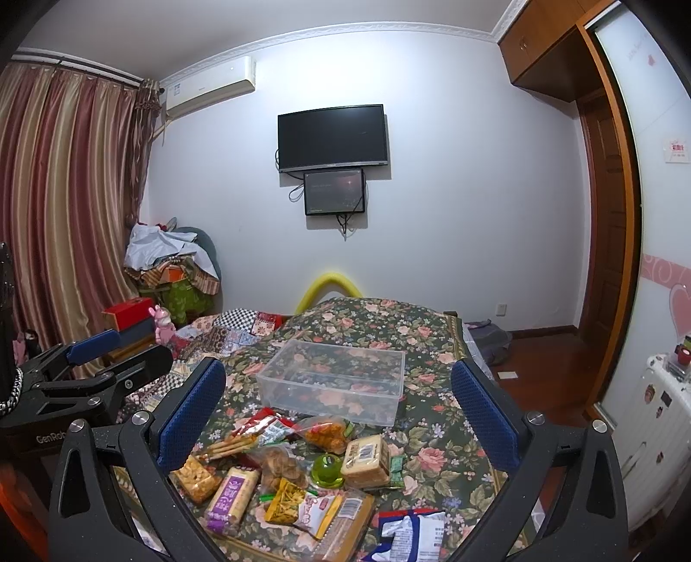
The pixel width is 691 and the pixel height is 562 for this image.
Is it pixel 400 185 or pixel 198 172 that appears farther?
pixel 198 172

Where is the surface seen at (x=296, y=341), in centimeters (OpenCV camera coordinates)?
(-9.3, 12.2, 58.5)

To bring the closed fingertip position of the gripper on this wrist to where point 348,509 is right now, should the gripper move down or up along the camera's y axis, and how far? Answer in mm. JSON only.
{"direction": "down", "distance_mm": 220}

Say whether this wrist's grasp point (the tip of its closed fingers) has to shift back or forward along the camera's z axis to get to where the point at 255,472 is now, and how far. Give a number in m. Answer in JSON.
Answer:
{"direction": "forward", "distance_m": 0.166}

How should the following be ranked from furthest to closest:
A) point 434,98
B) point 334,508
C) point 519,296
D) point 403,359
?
1. point 519,296
2. point 434,98
3. point 403,359
4. point 334,508

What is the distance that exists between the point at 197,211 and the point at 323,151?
1.10 m

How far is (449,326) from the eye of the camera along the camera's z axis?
2.808 ft

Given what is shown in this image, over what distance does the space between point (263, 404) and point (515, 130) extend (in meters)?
2.17

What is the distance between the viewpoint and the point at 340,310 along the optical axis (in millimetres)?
963

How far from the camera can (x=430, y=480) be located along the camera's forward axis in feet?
0.94

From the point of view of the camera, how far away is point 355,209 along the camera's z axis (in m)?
1.64

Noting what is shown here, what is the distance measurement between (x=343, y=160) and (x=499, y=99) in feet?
4.29

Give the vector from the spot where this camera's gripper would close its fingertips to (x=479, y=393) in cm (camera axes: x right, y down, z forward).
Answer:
(5.3, 0.4, -4.3)

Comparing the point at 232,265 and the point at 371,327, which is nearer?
the point at 371,327

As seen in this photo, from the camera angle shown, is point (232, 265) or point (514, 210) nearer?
point (514, 210)

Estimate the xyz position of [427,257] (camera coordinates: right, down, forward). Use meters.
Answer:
(0.606, -0.197, 1.731)

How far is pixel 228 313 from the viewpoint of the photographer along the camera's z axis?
1.31m

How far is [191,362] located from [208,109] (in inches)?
76.31

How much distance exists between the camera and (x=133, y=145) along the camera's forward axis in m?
1.48

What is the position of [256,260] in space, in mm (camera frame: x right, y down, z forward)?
(-598, -198, 1892)

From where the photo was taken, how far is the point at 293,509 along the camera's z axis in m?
0.23

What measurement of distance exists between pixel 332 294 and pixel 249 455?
1574 mm

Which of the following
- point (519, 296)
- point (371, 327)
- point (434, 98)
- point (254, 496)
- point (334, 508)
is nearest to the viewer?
point (334, 508)

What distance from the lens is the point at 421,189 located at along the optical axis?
1.61m

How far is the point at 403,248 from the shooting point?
1737 mm

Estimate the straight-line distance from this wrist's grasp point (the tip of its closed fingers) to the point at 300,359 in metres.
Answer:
0.48

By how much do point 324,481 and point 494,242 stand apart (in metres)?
1.83
